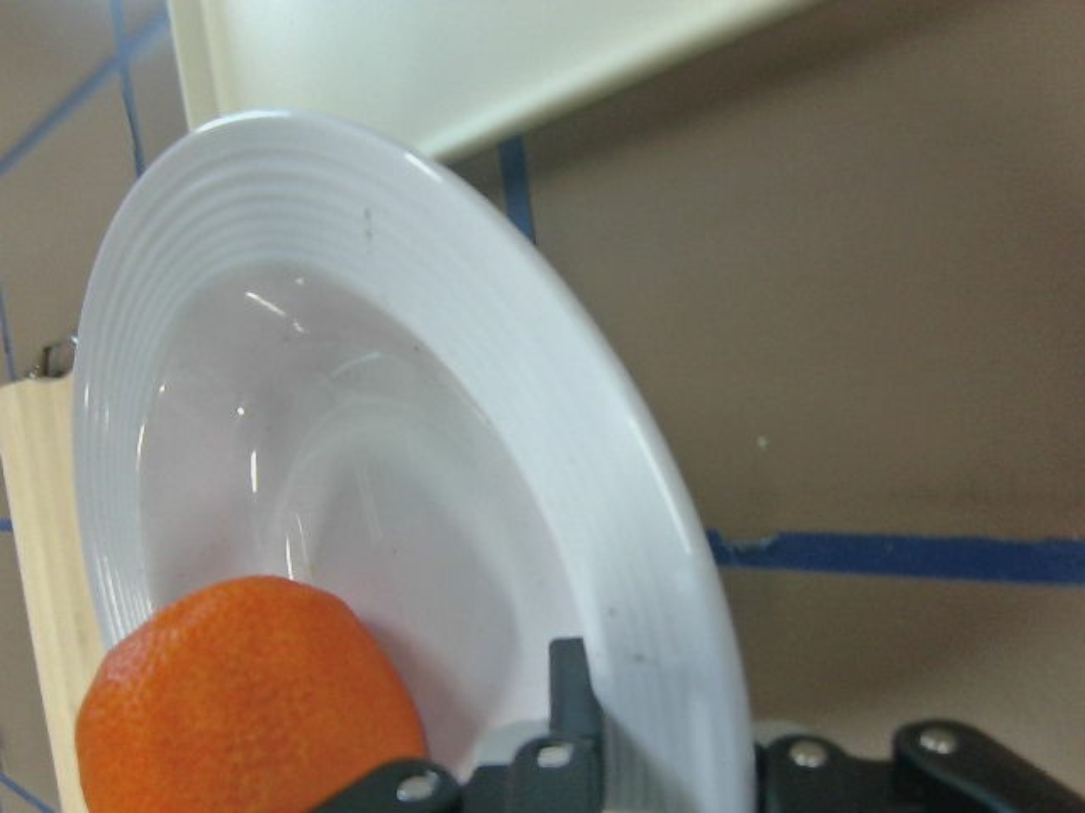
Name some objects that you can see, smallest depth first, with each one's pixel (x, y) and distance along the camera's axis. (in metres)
- orange fruit: [253, 693]; 0.165 m
- white tray: [443, 78]; 0.250 m
- wooden board: [36, 453]; 0.514 m

